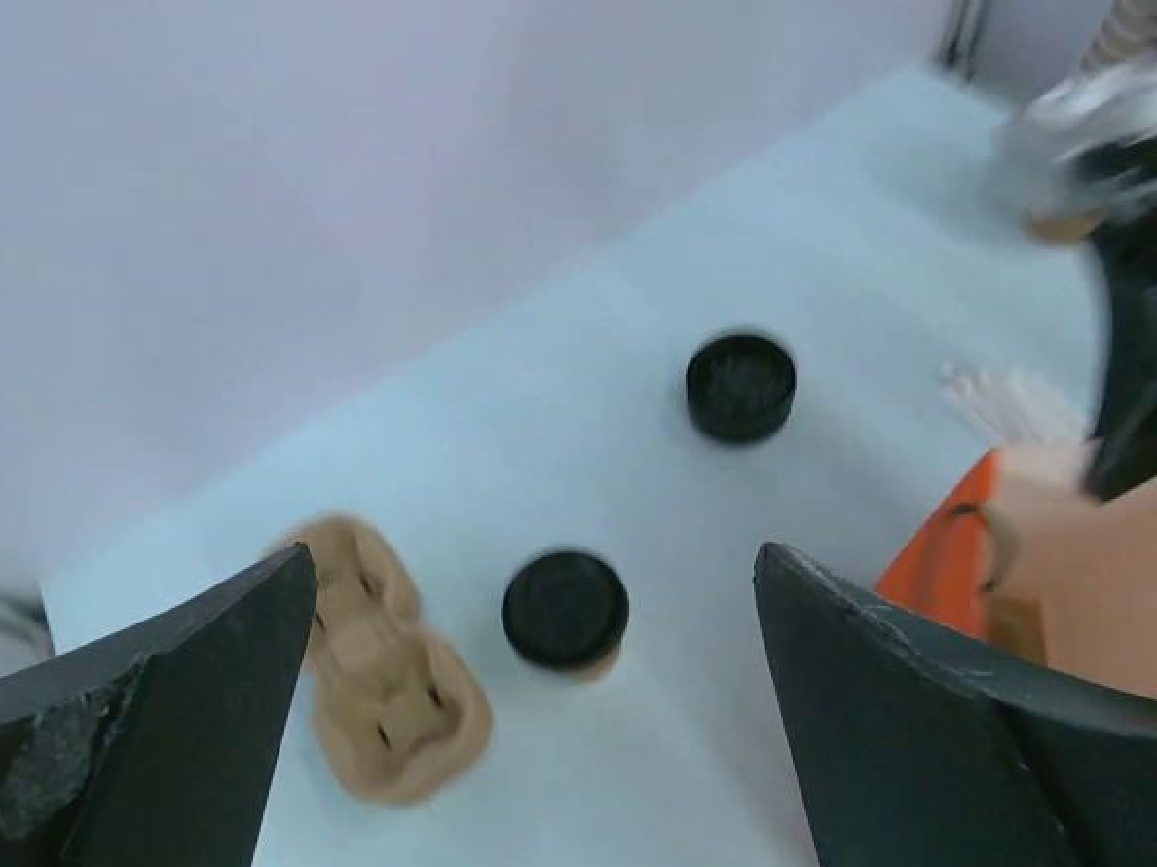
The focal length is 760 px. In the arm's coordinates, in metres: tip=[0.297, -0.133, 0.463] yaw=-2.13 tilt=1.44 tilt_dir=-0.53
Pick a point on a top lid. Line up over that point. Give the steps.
Top lid: pixel (565, 603)
Spot straight below the gripper: (676, 833)
Error right in the picture ≈ -0.056 m
Error up in the picture ≈ 0.134 m
Picture right, in the arm's axes = (cos(yaw), sin(yaw)) = (cos(-2.13), sin(-2.13)) = (-0.531, -0.848)
Picture up, in the arm's axes = (-sin(yaw), cos(yaw)) = (0.848, -0.531)
Move = error right * picture right + error up * picture up = -0.056 * (-0.531, -0.848) + 0.134 * (0.848, -0.531) = (0.143, -0.024) m
Target = tip + move = (0.297, -0.133) + (0.143, -0.024) = (0.440, -0.157) m
Distance to move = sqrt(0.143^2 + (-0.024)^2) = 0.145 m
Lined up before moving (within 0.02 m)? 0.145 >= 0.02, so no
